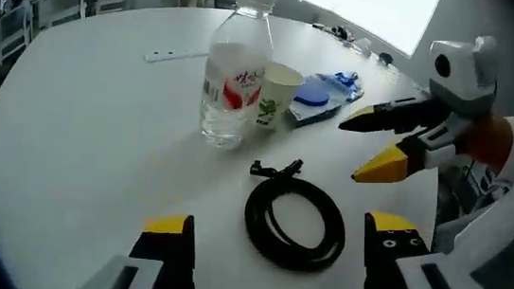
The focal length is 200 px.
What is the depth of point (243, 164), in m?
0.222
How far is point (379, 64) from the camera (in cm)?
120.6
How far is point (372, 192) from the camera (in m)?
0.255
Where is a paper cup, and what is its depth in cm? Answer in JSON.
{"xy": [270, 99], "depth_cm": 23.9}
